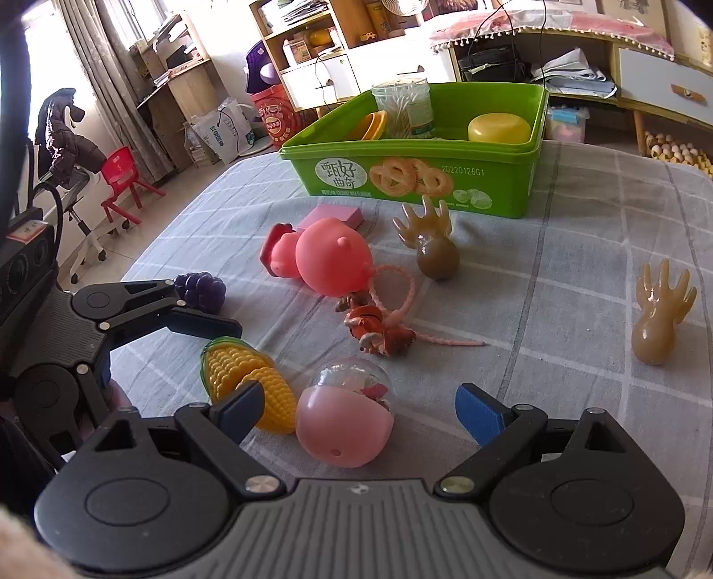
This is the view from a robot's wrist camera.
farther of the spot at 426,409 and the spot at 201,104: The spot at 201,104.
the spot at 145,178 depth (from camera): 2.08 m.
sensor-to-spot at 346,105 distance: 0.37 m.
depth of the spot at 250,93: 1.33 m.
